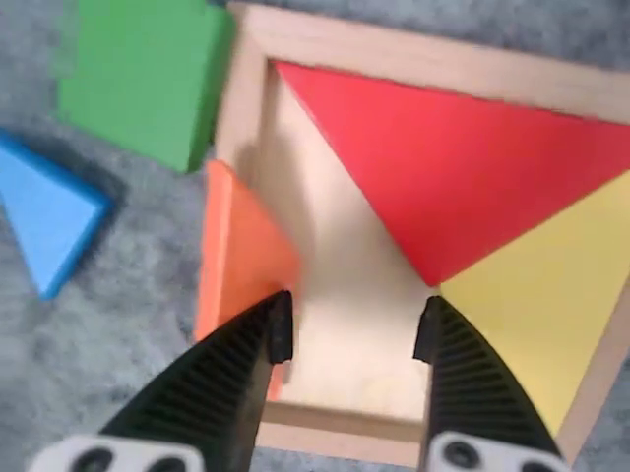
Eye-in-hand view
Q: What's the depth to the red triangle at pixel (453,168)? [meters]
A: 0.113m.
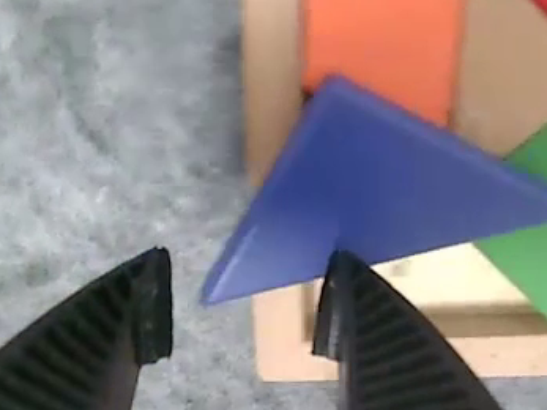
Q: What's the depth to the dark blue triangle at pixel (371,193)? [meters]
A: 0.122m.
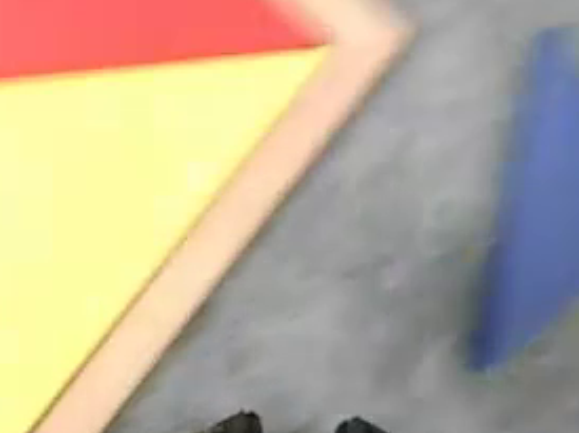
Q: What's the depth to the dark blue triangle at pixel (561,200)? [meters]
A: 0.192m.
